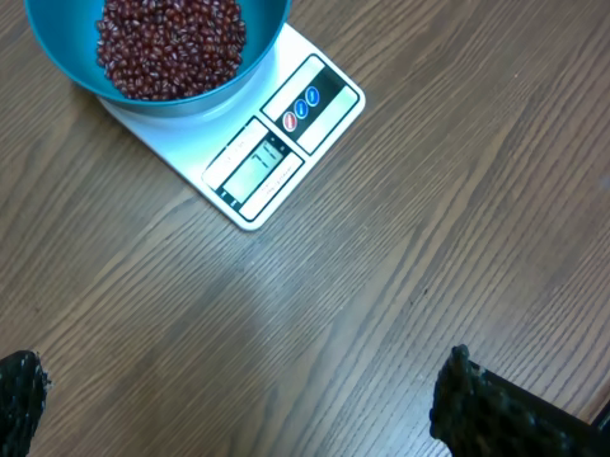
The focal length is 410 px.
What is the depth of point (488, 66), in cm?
36.4
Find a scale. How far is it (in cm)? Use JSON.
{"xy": [242, 147], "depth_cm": 32.7}
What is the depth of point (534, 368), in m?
0.33
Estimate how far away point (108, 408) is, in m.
0.32
